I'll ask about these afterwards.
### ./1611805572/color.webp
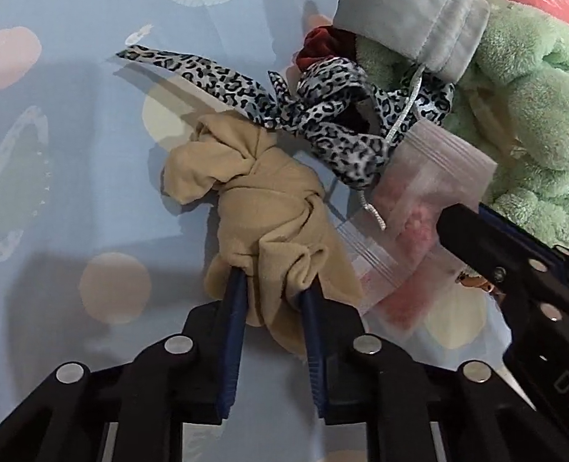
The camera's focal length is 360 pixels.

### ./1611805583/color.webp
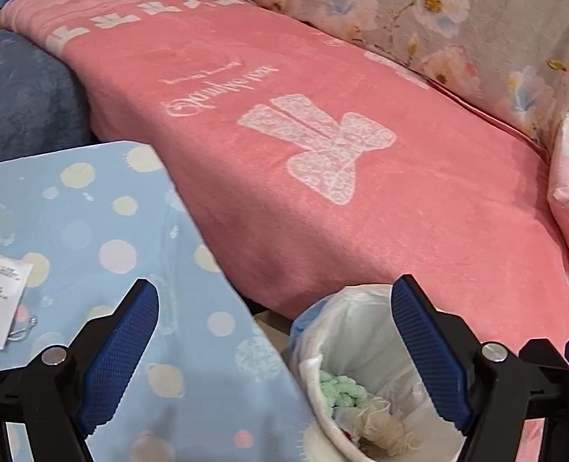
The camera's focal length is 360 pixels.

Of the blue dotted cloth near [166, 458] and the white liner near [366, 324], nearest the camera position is the blue dotted cloth.
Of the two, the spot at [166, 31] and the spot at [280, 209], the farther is the spot at [166, 31].
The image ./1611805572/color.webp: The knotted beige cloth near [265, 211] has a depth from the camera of 12.5 centimetres.
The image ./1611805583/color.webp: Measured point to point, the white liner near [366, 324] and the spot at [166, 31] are 72.6 centimetres apart.
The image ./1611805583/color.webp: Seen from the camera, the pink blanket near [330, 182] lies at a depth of 51.9 centimetres.
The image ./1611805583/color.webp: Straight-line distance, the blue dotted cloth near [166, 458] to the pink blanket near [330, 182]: 41.3 centimetres.
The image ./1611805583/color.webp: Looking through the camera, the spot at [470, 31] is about 74.7 centimetres away.
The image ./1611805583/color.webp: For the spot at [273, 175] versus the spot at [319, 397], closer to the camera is the spot at [319, 397].
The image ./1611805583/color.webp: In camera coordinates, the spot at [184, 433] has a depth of 29.4 centimetres.
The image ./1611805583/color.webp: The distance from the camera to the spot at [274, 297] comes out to 58.2 centimetres.
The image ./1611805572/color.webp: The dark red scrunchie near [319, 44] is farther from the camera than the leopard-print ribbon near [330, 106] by 3.1 centimetres.
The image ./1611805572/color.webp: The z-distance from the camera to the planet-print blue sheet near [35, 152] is 13.4 centimetres.
